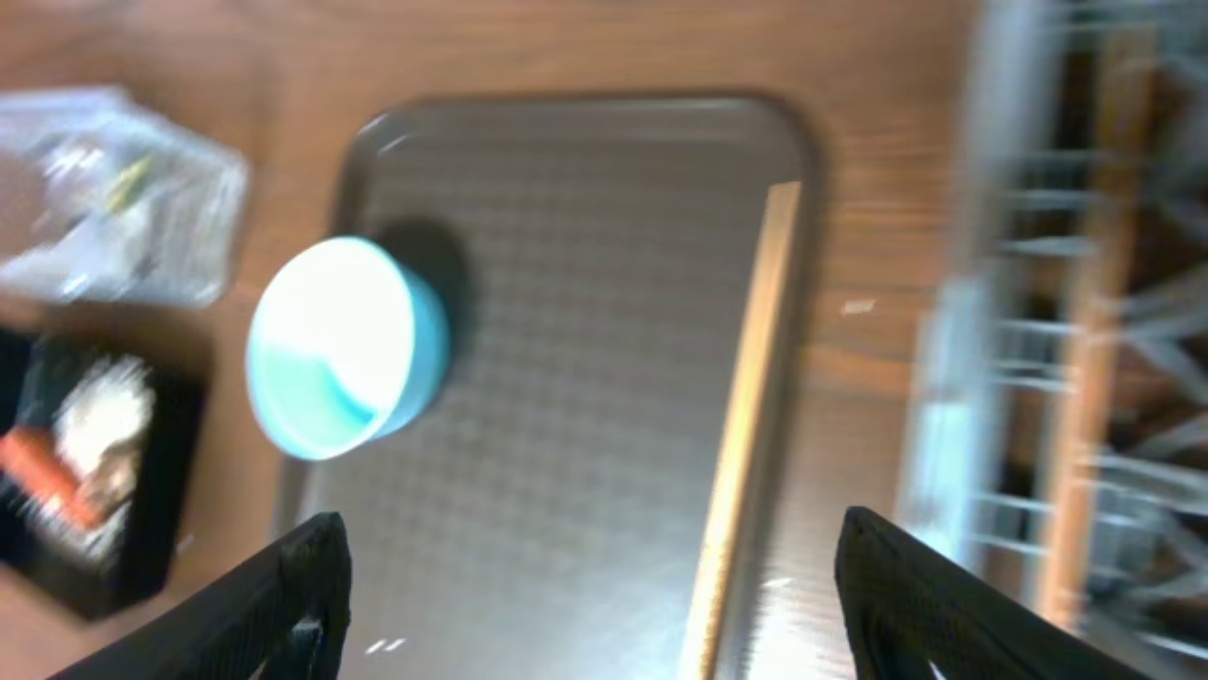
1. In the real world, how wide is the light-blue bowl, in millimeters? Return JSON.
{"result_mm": 126}
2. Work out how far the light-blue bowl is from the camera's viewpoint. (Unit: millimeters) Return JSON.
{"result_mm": 397}
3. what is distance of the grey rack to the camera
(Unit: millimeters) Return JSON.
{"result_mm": 227}
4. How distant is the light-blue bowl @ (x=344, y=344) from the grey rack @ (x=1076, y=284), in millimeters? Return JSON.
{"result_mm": 385}
